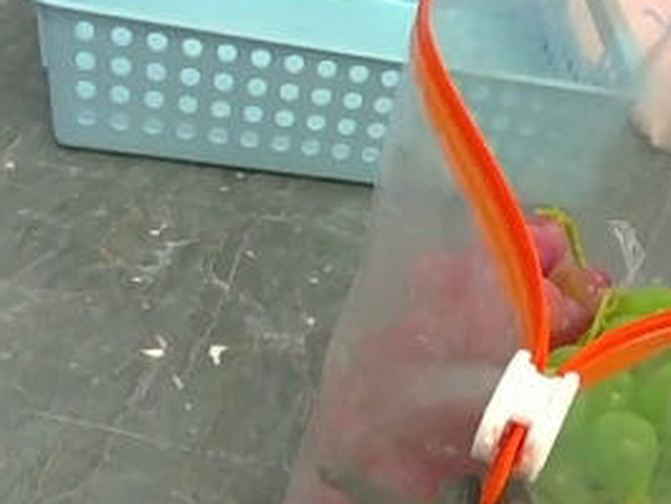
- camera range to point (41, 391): 39.9 cm
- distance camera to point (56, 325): 42.4 cm
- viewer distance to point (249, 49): 46.0 cm
